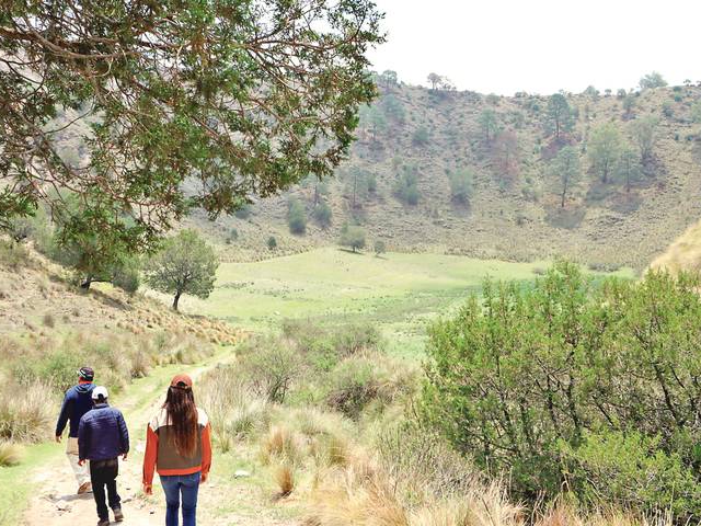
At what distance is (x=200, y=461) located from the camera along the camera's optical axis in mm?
5160

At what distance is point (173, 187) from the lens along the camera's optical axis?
6783 millimetres

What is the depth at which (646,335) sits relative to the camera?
5.96m

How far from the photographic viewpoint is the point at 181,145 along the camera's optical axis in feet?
19.9

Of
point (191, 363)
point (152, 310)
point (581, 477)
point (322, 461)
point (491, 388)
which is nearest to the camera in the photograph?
point (581, 477)

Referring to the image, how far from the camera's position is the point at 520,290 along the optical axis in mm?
7901

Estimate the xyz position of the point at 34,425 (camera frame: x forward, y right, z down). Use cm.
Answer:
(1002, -603, 311)

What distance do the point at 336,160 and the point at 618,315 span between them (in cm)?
427

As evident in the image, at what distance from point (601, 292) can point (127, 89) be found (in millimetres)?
6750

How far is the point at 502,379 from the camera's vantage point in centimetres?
647

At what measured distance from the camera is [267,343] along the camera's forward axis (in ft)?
57.2

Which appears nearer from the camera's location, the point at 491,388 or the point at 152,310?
the point at 491,388

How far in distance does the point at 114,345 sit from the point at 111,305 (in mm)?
11177

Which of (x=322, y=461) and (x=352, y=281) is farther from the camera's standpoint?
(x=352, y=281)

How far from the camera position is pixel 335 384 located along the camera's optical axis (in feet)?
45.0

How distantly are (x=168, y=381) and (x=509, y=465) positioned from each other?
13.9 meters

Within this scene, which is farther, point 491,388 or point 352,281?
point 352,281

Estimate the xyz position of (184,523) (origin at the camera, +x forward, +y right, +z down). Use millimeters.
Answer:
(5237, -1671, 2626)

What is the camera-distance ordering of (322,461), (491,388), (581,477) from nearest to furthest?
1. (581,477)
2. (491,388)
3. (322,461)

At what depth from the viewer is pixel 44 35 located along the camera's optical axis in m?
5.97

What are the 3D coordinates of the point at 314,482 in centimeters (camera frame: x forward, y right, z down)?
(711, -49, 304)

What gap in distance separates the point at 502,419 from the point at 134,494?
5355 mm

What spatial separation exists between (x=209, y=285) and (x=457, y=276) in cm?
4235
